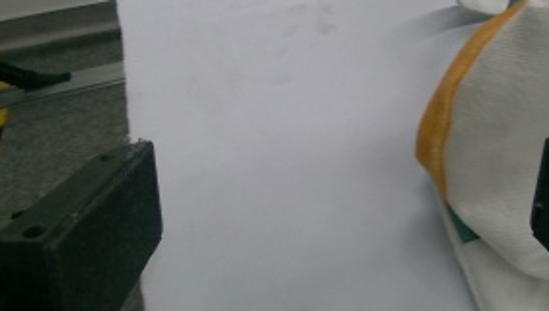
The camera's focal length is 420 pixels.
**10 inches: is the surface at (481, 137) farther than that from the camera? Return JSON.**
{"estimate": false}

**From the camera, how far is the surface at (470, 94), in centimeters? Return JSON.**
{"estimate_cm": 13.0}

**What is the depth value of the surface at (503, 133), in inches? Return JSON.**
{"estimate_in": 5.0}

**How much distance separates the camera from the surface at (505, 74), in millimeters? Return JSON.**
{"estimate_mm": 123}

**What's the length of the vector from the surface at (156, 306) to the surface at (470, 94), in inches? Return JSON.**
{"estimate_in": 5.0}

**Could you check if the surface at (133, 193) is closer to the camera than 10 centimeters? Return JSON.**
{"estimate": true}

